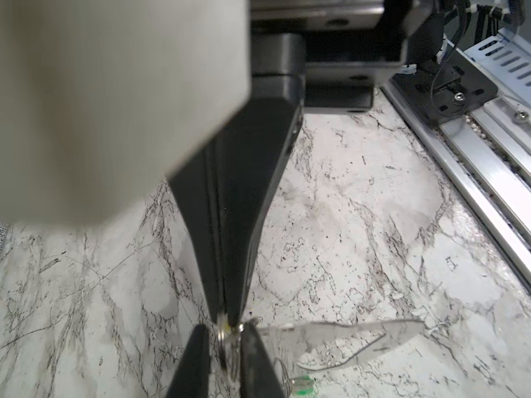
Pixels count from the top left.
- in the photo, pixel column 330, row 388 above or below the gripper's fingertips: below
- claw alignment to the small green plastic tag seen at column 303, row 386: right by 0.07 m, down by 0.20 m
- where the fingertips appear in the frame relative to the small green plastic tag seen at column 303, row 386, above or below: above
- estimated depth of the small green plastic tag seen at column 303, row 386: 0.27 m
